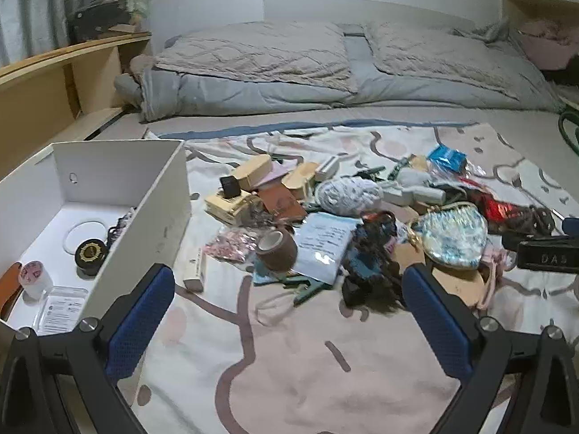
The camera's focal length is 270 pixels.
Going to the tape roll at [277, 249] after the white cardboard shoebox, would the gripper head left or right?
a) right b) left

a) right

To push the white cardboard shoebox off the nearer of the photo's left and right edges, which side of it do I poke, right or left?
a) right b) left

a) right

